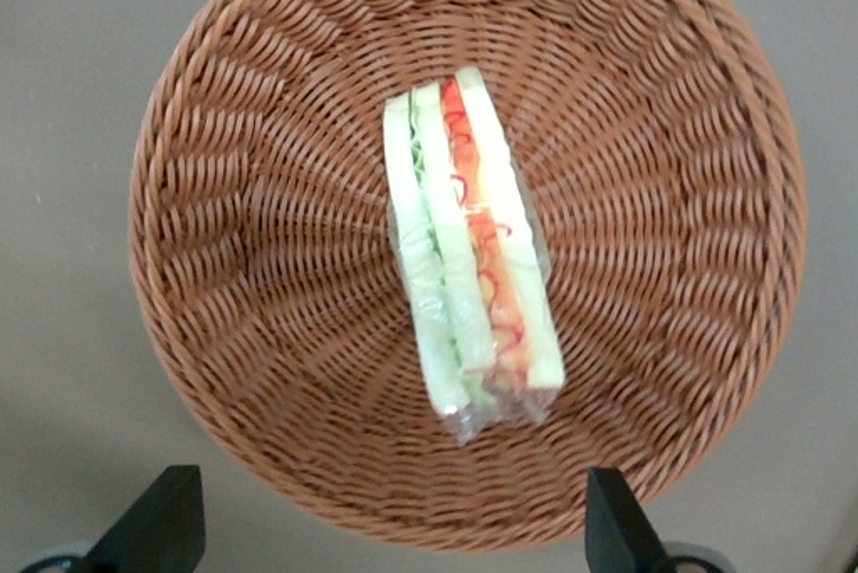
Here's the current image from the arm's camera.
How far away along the pointing direction is the basket located at (242, 194) from the gripper fingertips? (in meters)
=> 0.174 metres or so.
how much to move the arm left or right and up or down so it lines up with the sandwich located at (467, 261)
(in meters)
=> 0.020 metres to the right and 0.043 metres up to line up with the sandwich located at (467, 261).
How much should the hand move up or down, in its own frame, to line up with the basket located at (242, 194)? (in meters)
=> Approximately 0.062 metres up.
Tell me the along-axis distance from the gripper's tips to the sandwich located at (467, 261). (in meters)
=> That'd be 0.079 metres.
How far do I shift left or right to line up with the basket located at (242, 194)? (in meters)
=> 0.089 metres to the left to line up with the basket located at (242, 194).
